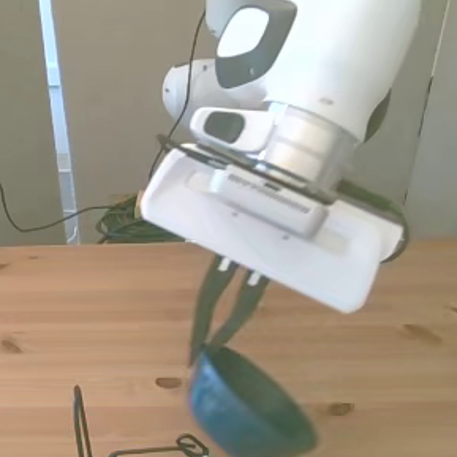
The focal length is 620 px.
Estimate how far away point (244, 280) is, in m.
0.52
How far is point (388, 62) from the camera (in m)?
0.47
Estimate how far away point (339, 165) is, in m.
0.48
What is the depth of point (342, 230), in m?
0.49
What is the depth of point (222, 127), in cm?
49.6
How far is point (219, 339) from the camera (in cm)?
52.8
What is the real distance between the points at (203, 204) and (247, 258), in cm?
5.8
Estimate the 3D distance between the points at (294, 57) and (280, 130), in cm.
5.9
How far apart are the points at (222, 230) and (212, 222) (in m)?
0.01
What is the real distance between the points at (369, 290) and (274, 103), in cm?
16.5
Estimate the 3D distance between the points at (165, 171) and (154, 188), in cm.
1.7
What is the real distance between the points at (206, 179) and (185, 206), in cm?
2.8
